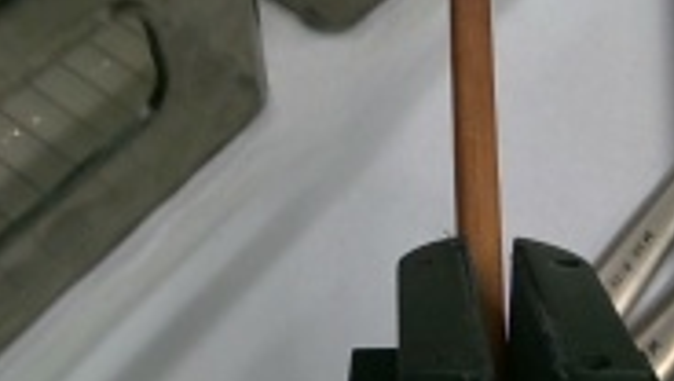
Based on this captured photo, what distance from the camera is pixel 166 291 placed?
0.19m

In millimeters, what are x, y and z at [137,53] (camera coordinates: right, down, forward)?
(-38, -26, 162)

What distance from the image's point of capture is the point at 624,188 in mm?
204

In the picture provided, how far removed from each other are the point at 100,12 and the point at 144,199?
56 millimetres

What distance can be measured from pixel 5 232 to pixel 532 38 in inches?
5.94

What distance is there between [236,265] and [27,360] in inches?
1.98

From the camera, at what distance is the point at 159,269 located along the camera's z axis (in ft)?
0.63

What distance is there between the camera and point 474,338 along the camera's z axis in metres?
0.08

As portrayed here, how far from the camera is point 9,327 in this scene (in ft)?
0.58

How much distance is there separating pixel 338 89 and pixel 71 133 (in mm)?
82

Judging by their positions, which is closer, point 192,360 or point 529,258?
point 529,258

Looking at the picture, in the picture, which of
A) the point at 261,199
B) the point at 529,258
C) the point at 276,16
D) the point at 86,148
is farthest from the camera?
the point at 276,16

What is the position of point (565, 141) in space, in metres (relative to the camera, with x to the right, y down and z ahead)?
(0.062, -0.013, 0.212)

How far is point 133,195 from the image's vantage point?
188 mm

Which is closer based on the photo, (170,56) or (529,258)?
(529,258)

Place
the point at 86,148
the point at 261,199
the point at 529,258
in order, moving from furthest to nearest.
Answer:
1. the point at 261,199
2. the point at 86,148
3. the point at 529,258

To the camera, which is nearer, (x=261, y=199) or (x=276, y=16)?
(x=261, y=199)

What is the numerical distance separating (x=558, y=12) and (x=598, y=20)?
1.2cm

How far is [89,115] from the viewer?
0.533ft

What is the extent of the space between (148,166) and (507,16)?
0.12 metres

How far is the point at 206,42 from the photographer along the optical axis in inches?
7.09

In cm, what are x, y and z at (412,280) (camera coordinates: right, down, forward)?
(0.9, 1.1, 9.3)

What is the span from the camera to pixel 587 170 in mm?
207
